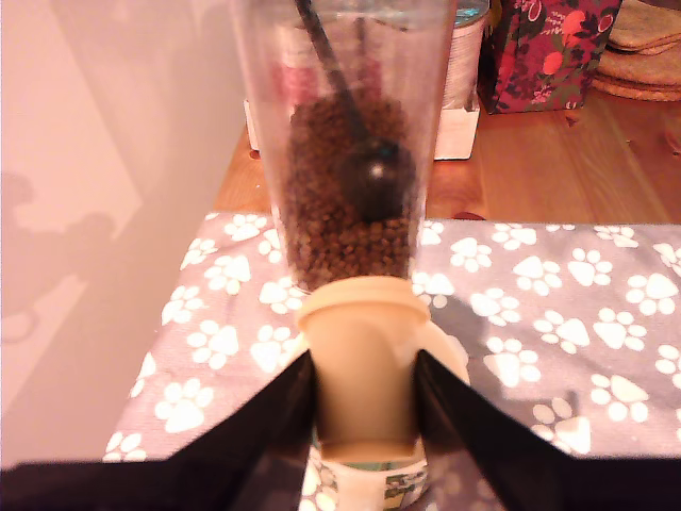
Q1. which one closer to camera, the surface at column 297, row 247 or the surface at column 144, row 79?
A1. the surface at column 297, row 247

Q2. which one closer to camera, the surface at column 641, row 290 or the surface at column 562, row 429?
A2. the surface at column 562, row 429

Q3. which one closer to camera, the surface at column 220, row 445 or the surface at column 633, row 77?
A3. the surface at column 220, row 445

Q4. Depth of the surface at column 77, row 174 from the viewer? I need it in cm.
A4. roughly 52.2 centimetres

